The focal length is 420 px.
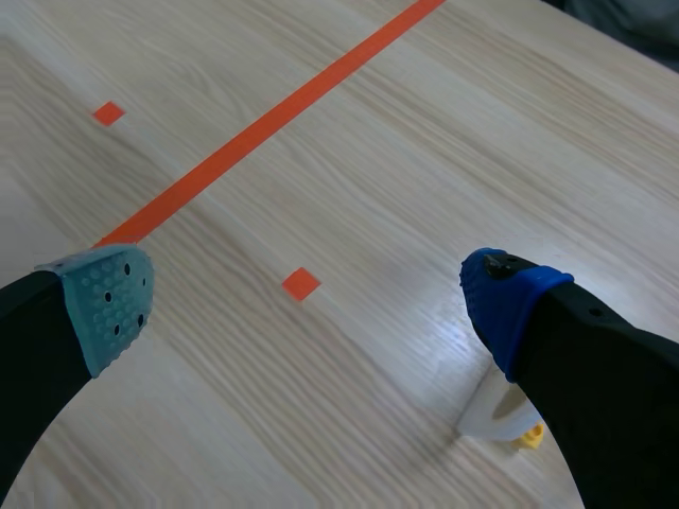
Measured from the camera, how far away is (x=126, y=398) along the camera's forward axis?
0.25m

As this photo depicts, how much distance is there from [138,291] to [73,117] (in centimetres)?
30.5

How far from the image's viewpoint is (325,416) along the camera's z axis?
25.2 cm

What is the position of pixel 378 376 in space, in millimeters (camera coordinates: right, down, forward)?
(21, 79, 263)

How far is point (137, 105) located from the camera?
341 mm

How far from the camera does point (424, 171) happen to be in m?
0.33

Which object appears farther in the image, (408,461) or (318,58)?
(318,58)

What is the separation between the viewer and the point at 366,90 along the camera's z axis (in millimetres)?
362

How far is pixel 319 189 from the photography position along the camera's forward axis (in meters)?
0.32

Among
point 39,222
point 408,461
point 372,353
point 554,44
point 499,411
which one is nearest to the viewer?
point 499,411

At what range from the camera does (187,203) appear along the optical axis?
306mm

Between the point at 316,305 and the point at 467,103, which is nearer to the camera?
the point at 316,305

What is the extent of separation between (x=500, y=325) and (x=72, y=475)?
255 mm

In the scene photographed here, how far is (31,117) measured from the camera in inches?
13.00

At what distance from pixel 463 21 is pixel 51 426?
47.0 centimetres

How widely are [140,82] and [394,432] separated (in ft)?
1.12

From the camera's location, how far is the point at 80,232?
0.29 m

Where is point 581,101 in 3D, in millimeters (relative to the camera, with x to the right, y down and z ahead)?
(215, -137, 372)

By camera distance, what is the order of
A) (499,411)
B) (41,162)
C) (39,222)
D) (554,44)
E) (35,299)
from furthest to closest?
(554,44) > (41,162) > (39,222) > (499,411) > (35,299)

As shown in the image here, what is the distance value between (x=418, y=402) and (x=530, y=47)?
0.35m

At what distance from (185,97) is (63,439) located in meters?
0.27

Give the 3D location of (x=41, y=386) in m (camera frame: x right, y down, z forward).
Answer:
(-0.061, 0.027, 0.082)

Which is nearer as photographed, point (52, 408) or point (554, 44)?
point (52, 408)
